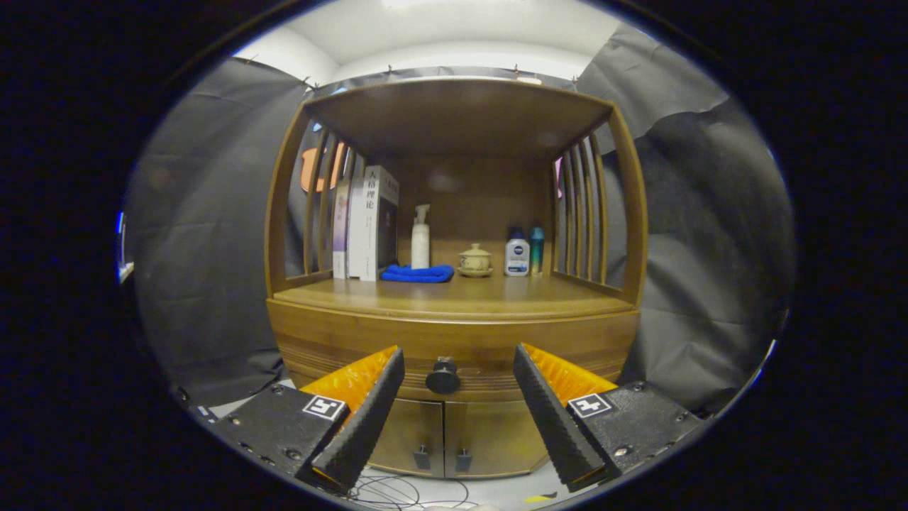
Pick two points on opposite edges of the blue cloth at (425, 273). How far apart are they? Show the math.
True span ≈ 14.4 cm
Edge pixels: (381, 273), (452, 273)
Span in pixels = 452 − 381 = 71 px
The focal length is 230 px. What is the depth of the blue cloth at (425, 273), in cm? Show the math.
Distance from the camera = focal length × true span ÷ span in pixels = 230 × 14.4 ÷ 71 = 46.6 cm
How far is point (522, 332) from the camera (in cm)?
24.2
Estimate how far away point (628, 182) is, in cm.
24.3
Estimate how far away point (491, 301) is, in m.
0.32
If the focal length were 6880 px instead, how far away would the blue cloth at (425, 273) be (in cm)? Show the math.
Distance from the camera = focal length × true span ÷ span in pixels = 6880 × 14.4 ÷ 71 = 1395.4 cm
